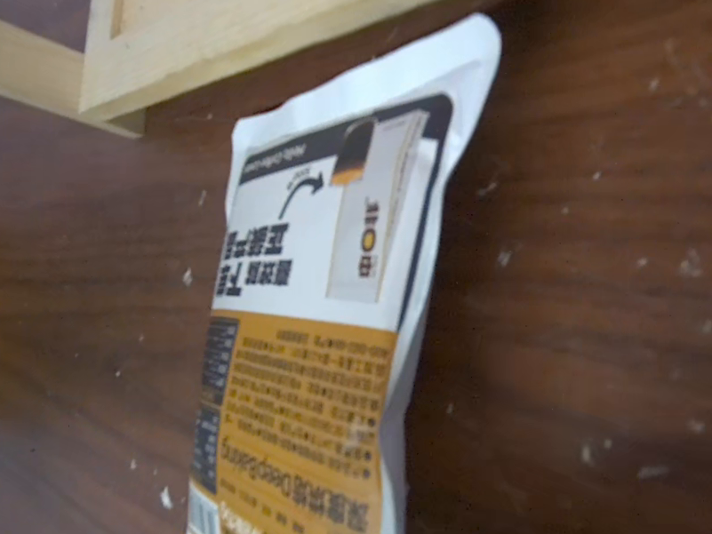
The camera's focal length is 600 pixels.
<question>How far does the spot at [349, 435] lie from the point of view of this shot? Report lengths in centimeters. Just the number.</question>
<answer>10.8</answer>
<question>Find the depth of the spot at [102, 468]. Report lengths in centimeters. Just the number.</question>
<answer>21.8</answer>
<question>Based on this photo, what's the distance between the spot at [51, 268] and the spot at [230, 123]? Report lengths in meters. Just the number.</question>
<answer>0.143</answer>
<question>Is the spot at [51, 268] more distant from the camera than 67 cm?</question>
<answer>no</answer>
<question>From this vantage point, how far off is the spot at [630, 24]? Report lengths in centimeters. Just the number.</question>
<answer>10.6</answer>
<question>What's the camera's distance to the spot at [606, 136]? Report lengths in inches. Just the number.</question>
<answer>4.1</answer>
